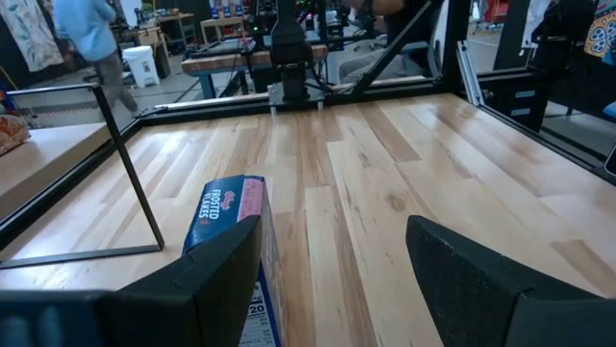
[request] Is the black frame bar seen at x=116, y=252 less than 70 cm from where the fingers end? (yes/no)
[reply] yes
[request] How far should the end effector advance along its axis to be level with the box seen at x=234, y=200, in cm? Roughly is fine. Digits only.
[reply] 7
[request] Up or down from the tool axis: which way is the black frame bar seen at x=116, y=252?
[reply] down
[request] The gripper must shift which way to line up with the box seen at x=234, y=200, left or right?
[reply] left
